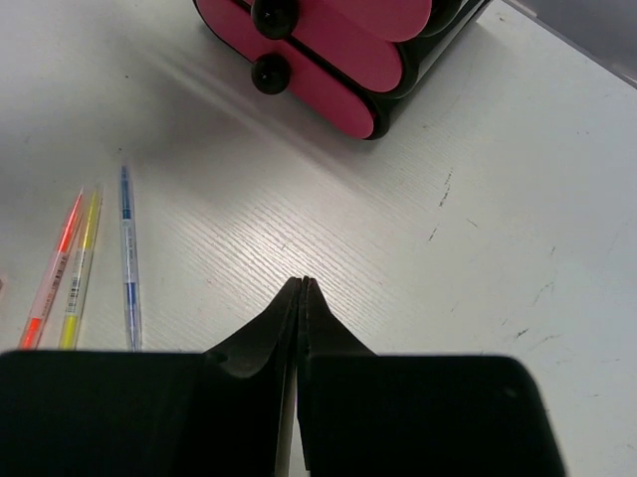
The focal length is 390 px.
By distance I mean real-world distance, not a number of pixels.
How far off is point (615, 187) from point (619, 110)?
0.279ft

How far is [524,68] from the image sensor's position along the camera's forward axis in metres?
0.381

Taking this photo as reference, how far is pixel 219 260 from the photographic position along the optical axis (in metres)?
0.297

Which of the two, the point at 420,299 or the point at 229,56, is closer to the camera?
the point at 420,299

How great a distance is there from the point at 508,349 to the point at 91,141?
0.372 m

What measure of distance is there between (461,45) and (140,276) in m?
0.360

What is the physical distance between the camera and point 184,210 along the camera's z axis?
0.995 feet

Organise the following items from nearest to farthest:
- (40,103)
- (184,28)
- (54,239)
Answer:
(54,239)
(40,103)
(184,28)

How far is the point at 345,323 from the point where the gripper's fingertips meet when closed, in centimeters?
15.7

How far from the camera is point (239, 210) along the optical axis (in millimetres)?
309

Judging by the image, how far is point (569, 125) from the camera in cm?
37.1

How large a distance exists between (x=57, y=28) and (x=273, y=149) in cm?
21.2

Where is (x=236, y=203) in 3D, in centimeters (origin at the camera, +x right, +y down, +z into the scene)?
(-6.5, -3.3, 31.0)

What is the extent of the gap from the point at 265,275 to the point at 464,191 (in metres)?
0.186

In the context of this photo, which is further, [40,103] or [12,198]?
[40,103]

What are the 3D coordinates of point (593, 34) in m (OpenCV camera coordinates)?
(0.290, -0.222, 0.408)

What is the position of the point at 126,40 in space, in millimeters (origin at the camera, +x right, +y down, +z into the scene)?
(-166, -176, 333)

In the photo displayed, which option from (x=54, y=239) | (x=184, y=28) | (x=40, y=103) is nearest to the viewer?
(x=54, y=239)

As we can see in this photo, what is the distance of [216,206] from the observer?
307 millimetres

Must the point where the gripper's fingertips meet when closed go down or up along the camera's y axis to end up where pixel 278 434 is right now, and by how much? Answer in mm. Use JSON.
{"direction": "down", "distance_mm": 17}

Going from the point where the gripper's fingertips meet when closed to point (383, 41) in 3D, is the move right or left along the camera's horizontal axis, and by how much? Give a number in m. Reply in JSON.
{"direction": "right", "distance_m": 0.044}

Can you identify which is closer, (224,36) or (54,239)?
(54,239)

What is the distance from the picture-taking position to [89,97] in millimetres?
316

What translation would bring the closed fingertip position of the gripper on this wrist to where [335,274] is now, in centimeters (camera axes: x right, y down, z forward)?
(2.0, 0.7, 15.7)

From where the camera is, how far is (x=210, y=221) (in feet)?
0.996

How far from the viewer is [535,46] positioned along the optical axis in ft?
1.277

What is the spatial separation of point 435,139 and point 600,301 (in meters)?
0.199
